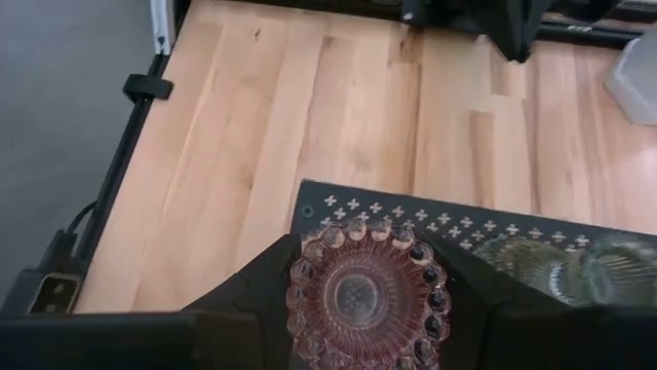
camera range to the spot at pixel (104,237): 361 millimetres.
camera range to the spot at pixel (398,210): 244 millimetres.
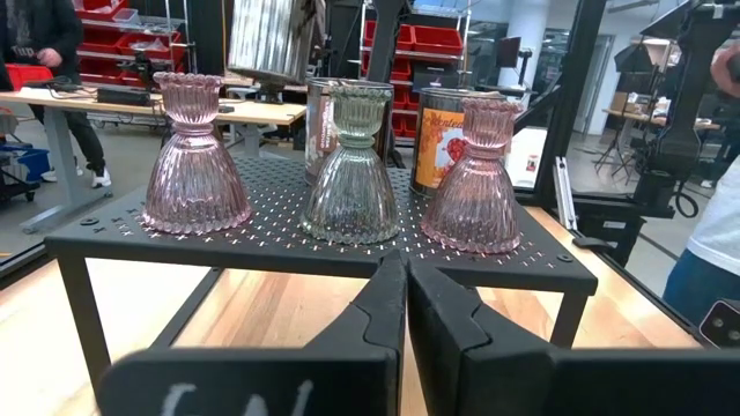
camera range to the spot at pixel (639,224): 772 millimetres.
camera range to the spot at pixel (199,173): 221 millimetres.
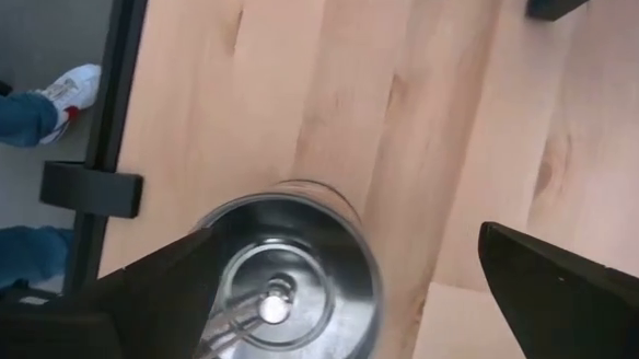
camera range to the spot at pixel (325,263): 122 millimetres.
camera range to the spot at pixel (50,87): 975 millimetres.
